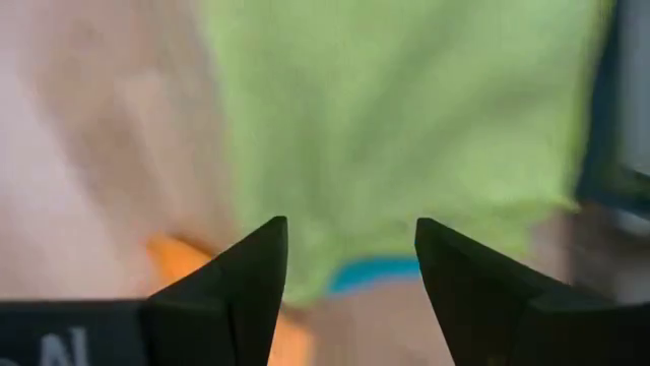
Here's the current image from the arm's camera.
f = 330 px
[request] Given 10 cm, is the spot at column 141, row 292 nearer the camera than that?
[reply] No.
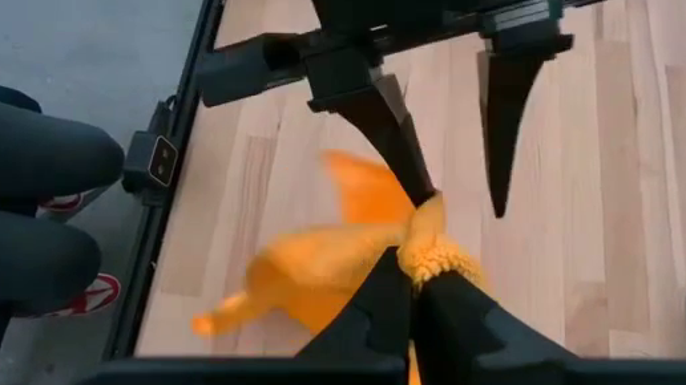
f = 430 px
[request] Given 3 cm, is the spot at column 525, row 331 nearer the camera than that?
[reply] No.
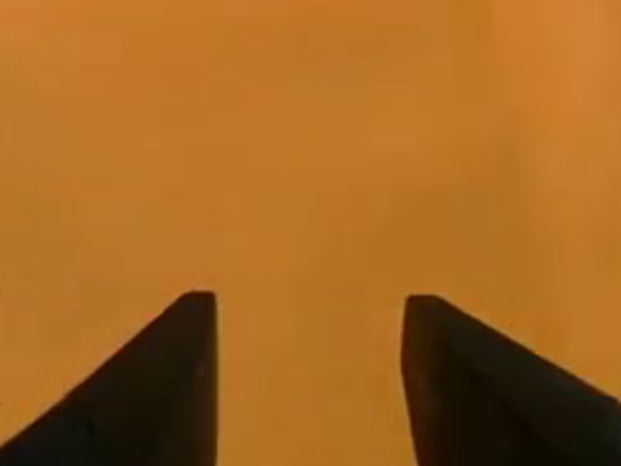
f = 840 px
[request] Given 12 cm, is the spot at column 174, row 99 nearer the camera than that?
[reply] No.
